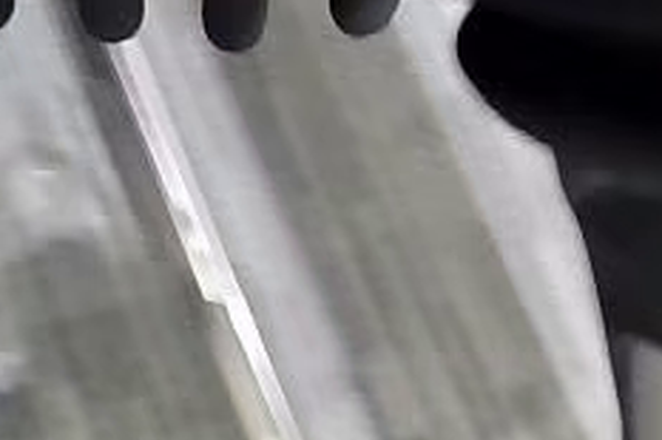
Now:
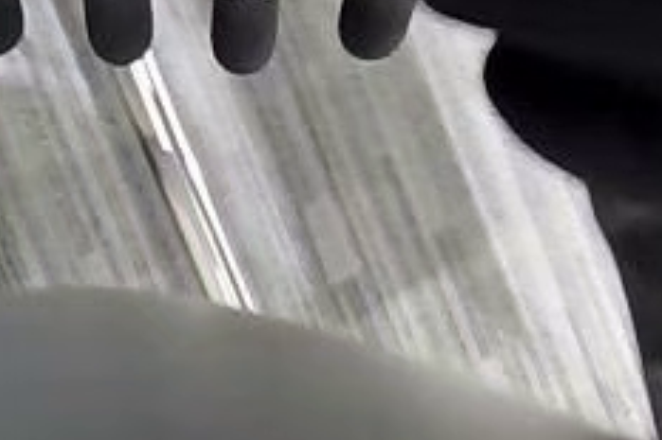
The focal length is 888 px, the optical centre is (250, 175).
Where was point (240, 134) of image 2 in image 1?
[290, 273]
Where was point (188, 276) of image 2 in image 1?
[235, 427]
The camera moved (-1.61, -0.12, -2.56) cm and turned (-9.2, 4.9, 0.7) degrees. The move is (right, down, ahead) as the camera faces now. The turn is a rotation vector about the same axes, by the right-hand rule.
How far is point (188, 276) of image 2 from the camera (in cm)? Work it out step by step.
Same point in image 1: (235, 427)
Lens distortion: small
With the camera's turn undone = (235, 427) rotated by (9.2, -4.9, -0.7) degrees = (162, 280)
Disparity in x = 162 - 188 = -26 px
Pixels from centre = 162 - 250 = -88 px
Depth = (focal length * move right - pixels from centre * move ahead) / disparity = (888 * (-1.61) - (-88) * (-2.56)) / (-26) = (-1429.68 - 225.28) / (-26) = -1654.96 / (-26) = 63.7 cm
